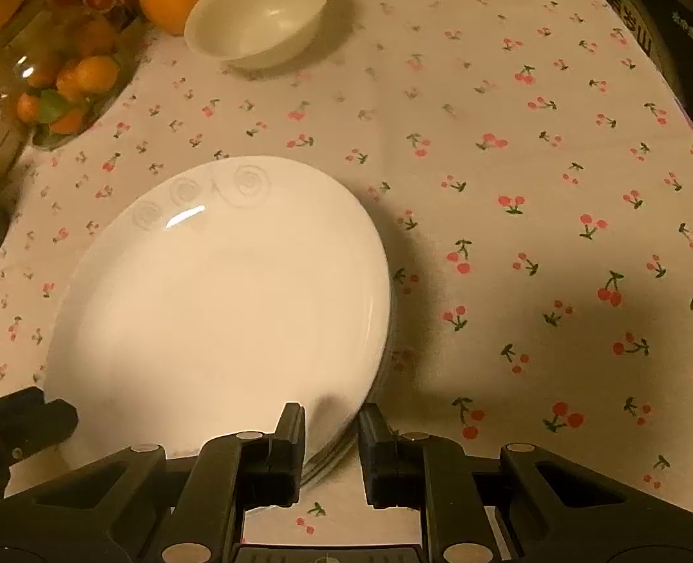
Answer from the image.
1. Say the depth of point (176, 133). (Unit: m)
Approximately 0.326 m.
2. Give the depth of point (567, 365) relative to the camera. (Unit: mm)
It's roughly 193 mm from the lens.
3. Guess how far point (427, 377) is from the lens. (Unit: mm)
Roughly 206 mm.
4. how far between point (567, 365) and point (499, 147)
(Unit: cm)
Around 12.7 cm, point to point.
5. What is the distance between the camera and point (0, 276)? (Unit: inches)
Somewhere near 12.3 in.
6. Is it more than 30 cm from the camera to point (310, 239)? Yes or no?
No.
